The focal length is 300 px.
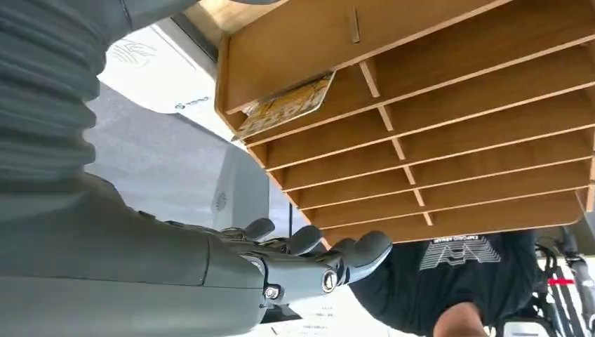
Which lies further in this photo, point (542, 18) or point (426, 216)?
point (426, 216)

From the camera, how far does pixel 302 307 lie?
5.519 metres

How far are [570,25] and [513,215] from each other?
0.141 metres

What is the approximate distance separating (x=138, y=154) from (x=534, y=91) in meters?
2.324

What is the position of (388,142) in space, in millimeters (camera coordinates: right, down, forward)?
(65, -20, 218)

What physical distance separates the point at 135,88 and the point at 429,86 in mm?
218

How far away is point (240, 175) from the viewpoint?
4.677 ft

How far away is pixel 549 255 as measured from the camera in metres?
1.614

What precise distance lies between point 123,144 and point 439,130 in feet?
7.092

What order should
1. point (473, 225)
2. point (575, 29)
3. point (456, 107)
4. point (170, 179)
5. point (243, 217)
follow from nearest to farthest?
point (575, 29), point (456, 107), point (473, 225), point (243, 217), point (170, 179)

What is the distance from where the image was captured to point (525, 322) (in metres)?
1.439

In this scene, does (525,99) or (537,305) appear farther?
(537,305)

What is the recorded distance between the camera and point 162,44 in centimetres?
20.0

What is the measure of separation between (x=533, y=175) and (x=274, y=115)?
18.2cm

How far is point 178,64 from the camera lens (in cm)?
21.7

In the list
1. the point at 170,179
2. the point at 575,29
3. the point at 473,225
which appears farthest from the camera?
the point at 170,179

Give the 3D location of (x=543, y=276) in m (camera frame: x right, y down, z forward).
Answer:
(1.226, 0.532, 1.501)

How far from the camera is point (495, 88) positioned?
16.8 cm

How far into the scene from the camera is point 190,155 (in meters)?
2.138

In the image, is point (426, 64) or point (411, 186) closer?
point (426, 64)

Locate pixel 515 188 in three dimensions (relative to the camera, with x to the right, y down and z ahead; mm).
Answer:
(151, 12, 209)

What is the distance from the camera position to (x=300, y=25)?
19.2cm

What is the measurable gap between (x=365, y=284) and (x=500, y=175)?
630 mm
